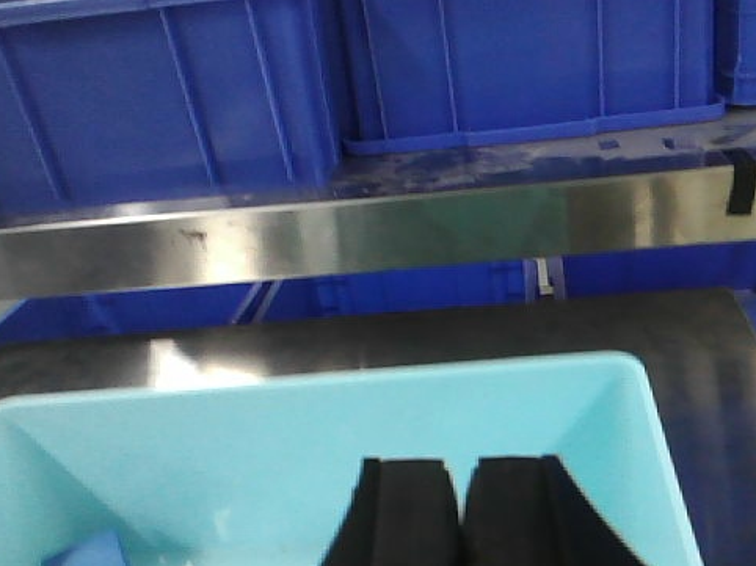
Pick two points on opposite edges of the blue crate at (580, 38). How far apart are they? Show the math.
Actual span: about 32.1 cm
Edges: (349, 53), (711, 31)
Span in pixels = sqrt((711 - 349)^2 + (53 - 31)^2) = 363 px
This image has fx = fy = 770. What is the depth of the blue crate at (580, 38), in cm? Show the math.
Depth = focal length * actual span / span in pixels = 770 * 32.1 / 363 = 68.1 cm
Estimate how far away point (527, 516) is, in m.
0.10
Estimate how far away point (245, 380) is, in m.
0.57
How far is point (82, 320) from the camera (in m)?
1.42
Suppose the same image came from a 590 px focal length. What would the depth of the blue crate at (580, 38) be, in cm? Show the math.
Depth = focal length * actual span / span in pixels = 590 * 32.1 / 363 = 52.2 cm
